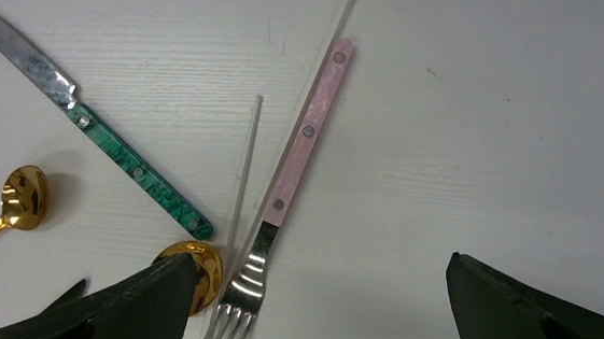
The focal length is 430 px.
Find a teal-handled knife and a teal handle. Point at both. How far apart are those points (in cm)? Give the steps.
Teal-handled knife: pixel (6, 39), depth: about 26.3 cm
Teal handle: pixel (81, 114), depth: about 25.7 cm
Gap across the image: about 7.0 cm
Depth gap = 26.3 - 25.7 = 0.6 cm
Total distance = sqrt(gap across the image^2 + depth gap^2) = sqrt(7.0^2 + 0.6^2) = 7.0 cm
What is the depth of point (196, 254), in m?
0.228
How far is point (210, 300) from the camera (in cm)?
24.7
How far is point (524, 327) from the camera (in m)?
0.091
